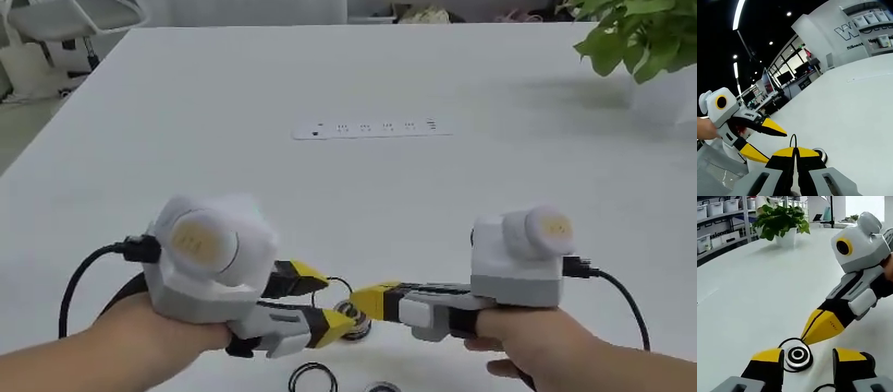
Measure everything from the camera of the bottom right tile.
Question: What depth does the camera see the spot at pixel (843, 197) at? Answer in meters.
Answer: 3.940

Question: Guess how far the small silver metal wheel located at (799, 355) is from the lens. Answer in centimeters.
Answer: 18.1

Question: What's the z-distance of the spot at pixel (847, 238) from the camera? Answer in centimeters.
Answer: 14.9

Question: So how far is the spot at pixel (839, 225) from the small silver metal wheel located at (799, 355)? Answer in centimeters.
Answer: 323.1

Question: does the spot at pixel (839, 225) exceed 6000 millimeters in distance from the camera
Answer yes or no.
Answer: no

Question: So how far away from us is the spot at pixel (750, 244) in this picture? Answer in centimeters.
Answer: 114.1

